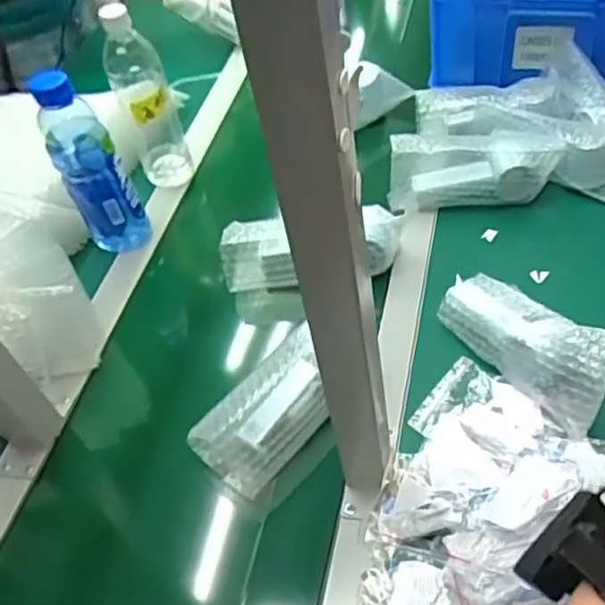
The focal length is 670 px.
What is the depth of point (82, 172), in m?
0.742
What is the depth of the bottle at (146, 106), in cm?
84.5
